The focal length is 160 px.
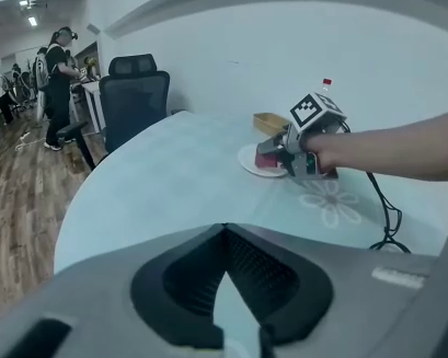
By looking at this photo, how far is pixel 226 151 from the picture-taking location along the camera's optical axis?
499 mm

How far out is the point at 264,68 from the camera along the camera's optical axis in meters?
0.761

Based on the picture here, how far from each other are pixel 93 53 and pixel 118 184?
4232 millimetres

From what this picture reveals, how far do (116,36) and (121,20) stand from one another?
622 mm

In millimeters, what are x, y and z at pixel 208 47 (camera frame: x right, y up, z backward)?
(-100, 877, -888)

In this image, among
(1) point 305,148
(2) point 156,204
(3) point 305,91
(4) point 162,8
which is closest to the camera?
(1) point 305,148

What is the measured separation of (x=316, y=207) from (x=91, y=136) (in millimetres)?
3008

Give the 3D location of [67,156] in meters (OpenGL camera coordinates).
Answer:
(-2.086, 0.213, -1.687)

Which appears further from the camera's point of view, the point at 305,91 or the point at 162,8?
the point at 162,8

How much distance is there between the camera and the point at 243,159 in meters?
0.461

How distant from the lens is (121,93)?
98.1 cm

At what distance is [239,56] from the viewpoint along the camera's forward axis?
805 millimetres

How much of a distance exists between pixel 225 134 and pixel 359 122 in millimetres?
639

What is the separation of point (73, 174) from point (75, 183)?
7.17 inches

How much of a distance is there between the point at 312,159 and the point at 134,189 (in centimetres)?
38.3

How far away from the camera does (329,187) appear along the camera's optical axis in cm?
39.9

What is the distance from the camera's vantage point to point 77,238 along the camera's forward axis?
0.246 metres

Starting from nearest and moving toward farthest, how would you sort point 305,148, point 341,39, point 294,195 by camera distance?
point 305,148 → point 294,195 → point 341,39

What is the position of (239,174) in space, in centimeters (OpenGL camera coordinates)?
(3.9, 1.1, -42.3)

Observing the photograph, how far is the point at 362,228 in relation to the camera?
306mm

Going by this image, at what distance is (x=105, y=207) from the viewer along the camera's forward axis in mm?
307

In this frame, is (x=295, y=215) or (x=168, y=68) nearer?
(x=295, y=215)

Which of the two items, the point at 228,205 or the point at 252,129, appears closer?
the point at 228,205
